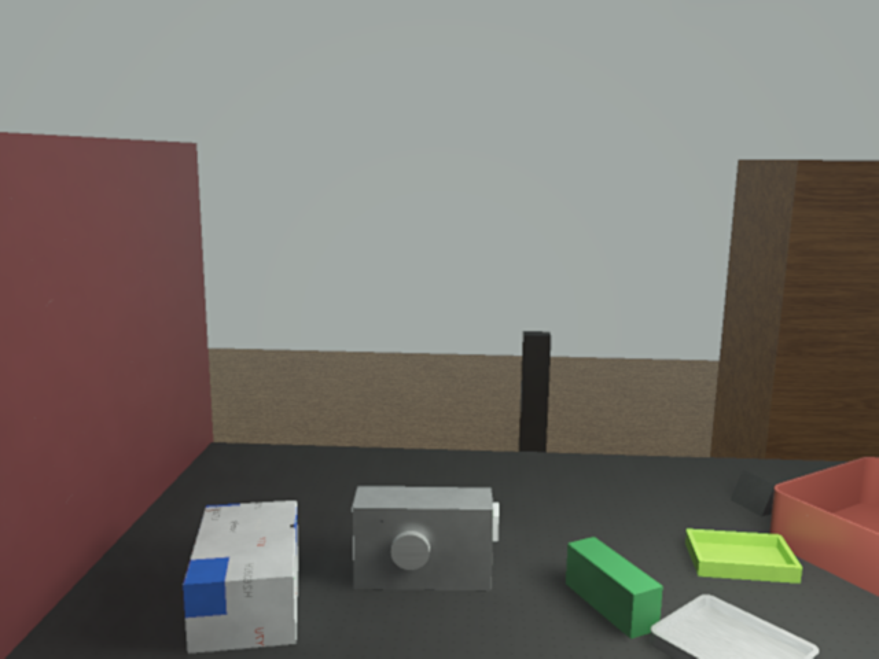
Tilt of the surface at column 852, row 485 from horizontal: 90 degrees
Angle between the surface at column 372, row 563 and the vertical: 0 degrees
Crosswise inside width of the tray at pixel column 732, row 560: 79 mm
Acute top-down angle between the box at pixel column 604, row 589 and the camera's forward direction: 26 degrees
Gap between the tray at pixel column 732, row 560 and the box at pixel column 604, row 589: 131 mm
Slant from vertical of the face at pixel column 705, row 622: 90 degrees
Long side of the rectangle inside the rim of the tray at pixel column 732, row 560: 119 mm
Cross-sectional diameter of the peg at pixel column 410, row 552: 48 mm
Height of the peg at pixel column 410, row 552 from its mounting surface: 9 mm
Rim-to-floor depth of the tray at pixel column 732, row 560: 17 mm
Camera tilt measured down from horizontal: 13 degrees
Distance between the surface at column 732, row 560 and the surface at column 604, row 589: 242 mm
